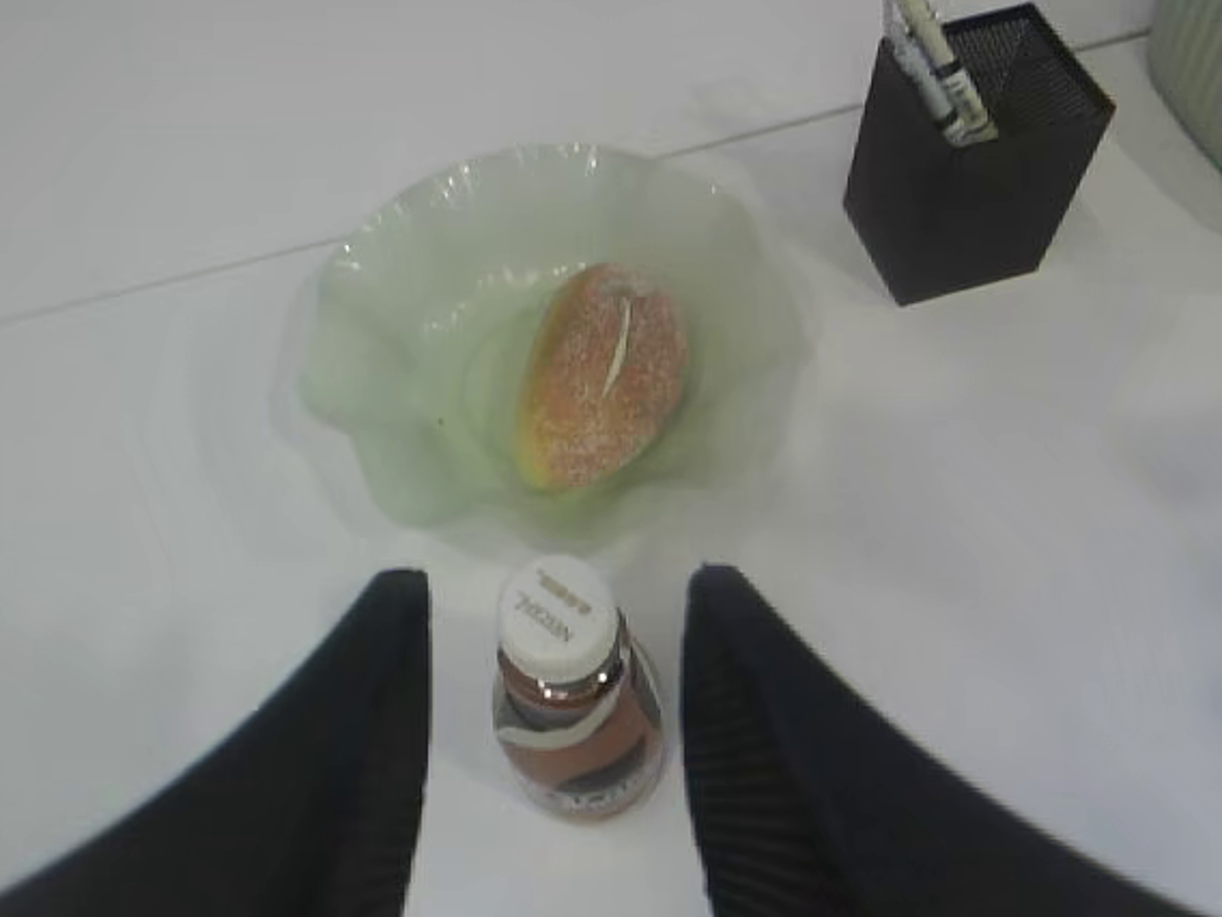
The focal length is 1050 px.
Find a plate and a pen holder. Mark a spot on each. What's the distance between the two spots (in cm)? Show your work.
Plate: at (362, 349), depth ≈ 48.4 cm
Pen holder: at (977, 156), depth ≈ 42.9 cm
Difference across the image ≈ 26.9 cm
Depth difference = 48.4 - 42.9 = 5.5 cm
Straight-line distance = sqrt(difference across the image^2 + depth difference^2) = sqrt(26.9^2 + 5.5^2) = 27.5 cm
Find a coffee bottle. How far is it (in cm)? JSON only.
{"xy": [579, 713], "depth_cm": 29.8}
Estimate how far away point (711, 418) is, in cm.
46.0
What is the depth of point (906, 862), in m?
0.066
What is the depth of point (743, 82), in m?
0.610
